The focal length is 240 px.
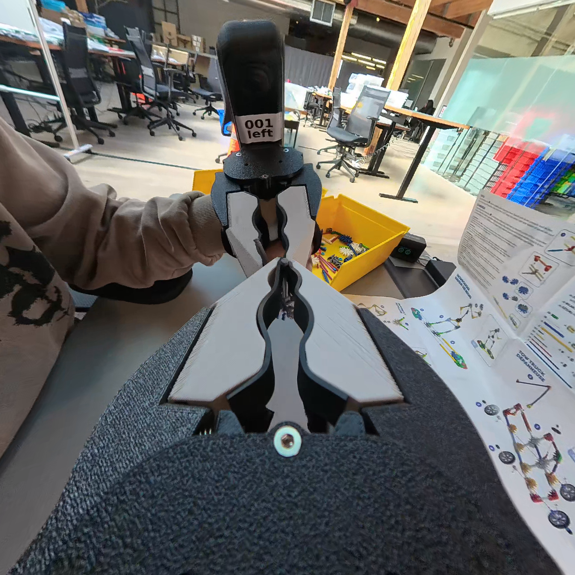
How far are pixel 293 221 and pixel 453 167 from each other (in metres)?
6.264

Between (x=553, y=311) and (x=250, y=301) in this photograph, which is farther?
(x=553, y=311)

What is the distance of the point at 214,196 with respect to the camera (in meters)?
0.200

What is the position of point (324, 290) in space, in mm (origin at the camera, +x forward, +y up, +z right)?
(108, -1, 16)

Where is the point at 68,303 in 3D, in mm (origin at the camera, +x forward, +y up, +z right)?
(318, -21, -289)

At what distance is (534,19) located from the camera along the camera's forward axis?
3533mm

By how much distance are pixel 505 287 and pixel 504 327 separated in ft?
0.188

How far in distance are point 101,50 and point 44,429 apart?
4316 mm

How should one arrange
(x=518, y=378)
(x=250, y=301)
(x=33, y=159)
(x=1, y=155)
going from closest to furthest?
(x=250, y=301)
(x=1, y=155)
(x=33, y=159)
(x=518, y=378)

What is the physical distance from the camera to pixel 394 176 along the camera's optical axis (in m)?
4.351

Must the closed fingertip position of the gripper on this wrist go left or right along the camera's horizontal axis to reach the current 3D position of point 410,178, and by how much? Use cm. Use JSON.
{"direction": "right", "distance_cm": 158.3}

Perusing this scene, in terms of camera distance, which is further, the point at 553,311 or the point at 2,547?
the point at 553,311

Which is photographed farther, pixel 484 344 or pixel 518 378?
pixel 484 344

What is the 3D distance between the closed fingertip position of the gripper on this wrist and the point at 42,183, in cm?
32.8

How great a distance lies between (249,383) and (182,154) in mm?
3824

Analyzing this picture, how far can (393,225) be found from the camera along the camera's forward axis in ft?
1.936

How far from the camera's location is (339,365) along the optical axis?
0.074m

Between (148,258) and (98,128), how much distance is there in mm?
4106

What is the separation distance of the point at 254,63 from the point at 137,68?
4.894m

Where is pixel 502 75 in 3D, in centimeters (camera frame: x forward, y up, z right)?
(389.6, 343.1, 347.0)

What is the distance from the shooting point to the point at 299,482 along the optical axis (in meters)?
0.046

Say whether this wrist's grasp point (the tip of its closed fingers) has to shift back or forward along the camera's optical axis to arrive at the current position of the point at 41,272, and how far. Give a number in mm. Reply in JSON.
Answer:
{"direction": "forward", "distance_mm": 129}

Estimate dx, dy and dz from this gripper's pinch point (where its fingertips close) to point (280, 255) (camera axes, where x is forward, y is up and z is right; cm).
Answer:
(9.8, 1.9, -0.8)

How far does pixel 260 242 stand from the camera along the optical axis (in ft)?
0.563

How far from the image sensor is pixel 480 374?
377mm

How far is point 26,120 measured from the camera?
9.024ft

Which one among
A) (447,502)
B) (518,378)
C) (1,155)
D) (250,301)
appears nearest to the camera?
(447,502)
